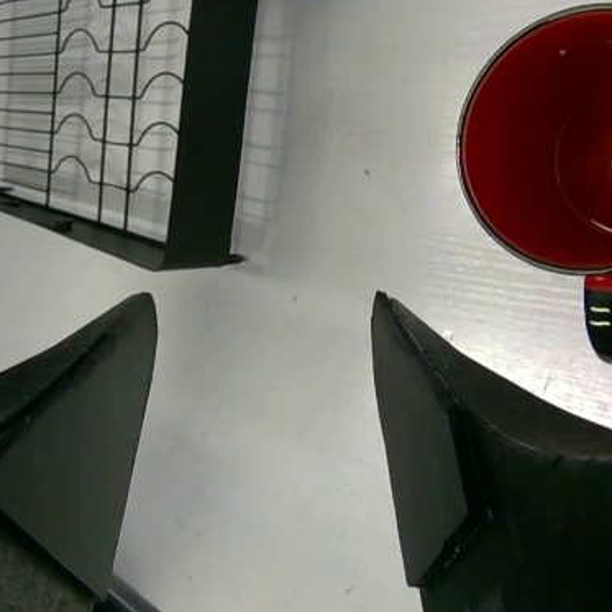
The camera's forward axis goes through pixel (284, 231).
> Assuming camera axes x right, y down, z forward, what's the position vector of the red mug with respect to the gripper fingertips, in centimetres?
(14.6, -5.5, 12.5)
